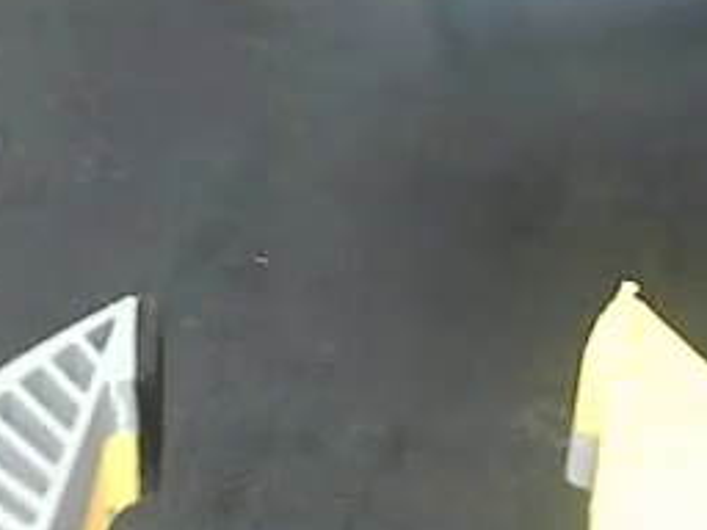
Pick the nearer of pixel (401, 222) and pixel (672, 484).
Should be pixel (672, 484).

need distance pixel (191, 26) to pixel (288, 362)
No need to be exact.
Looks like 2 in.

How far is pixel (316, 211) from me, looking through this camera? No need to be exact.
Maybe 8 in.

